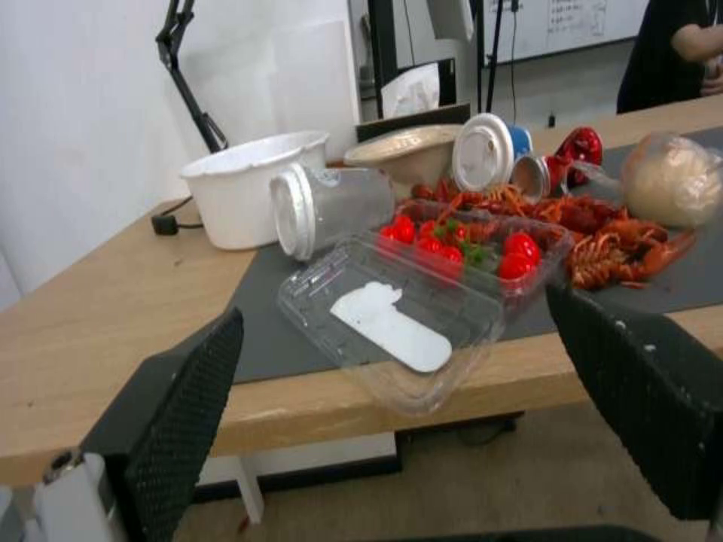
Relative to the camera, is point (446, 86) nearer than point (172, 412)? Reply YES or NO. NO.
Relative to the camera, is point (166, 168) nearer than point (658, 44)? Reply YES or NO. YES.
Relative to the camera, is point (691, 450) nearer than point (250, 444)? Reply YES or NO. YES.
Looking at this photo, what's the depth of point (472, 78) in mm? Estimated at 2609 mm.
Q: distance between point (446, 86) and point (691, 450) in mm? My estimate is 2721 mm.
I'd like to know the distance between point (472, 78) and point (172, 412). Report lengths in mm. The distance is about 2876 mm.
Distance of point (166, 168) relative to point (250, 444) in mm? My estimate is 749 mm.
